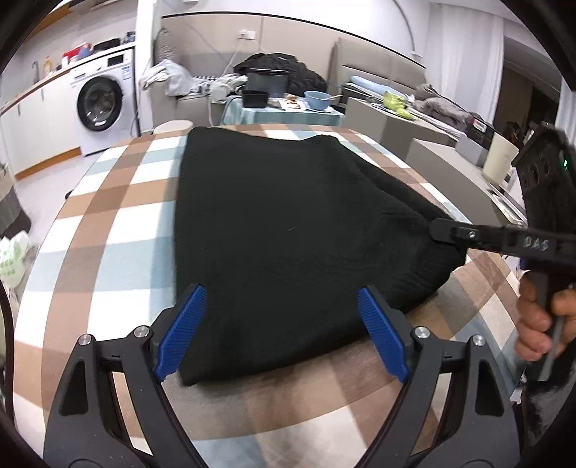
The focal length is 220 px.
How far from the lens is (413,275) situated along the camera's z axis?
0.576ft

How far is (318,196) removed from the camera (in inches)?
10.61

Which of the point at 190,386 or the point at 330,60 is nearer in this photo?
the point at 190,386

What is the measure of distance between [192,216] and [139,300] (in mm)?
104

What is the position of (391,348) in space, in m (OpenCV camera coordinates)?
(0.041, 0.046, 0.067)

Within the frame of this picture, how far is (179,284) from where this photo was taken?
160 millimetres

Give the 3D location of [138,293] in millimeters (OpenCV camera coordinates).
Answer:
(-135, 63, 171)

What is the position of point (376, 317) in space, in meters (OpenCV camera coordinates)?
(0.042, 0.040, 0.085)

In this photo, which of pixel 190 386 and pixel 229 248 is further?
pixel 229 248

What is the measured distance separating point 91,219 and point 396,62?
3.991 meters

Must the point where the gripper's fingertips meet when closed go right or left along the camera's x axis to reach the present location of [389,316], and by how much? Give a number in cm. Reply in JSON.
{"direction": "right", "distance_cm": 4.5}

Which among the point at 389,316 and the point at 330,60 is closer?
the point at 389,316

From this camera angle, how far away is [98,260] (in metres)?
0.186

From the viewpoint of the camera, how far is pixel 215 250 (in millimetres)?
191

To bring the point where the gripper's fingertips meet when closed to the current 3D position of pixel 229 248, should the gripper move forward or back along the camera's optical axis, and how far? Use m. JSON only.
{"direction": "forward", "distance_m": 0.065}

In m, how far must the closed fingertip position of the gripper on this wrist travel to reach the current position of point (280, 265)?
0.059

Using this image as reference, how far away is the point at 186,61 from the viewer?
1.667 m

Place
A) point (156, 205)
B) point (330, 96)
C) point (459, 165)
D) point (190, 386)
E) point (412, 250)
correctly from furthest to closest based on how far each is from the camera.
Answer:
point (330, 96) > point (459, 165) > point (156, 205) > point (412, 250) > point (190, 386)

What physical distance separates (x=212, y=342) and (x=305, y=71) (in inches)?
81.79

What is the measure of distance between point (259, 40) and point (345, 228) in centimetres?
263.8

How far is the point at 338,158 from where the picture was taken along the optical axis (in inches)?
12.87

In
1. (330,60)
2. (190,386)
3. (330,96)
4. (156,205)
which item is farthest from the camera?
(330,60)

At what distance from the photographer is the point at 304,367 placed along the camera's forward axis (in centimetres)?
14.4

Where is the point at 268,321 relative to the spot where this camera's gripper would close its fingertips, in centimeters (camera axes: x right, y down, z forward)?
(-0.9, 3.4, 1.9)

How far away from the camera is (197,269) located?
0.173 metres

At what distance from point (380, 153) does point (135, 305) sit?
0.566 metres

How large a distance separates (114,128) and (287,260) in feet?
7.514
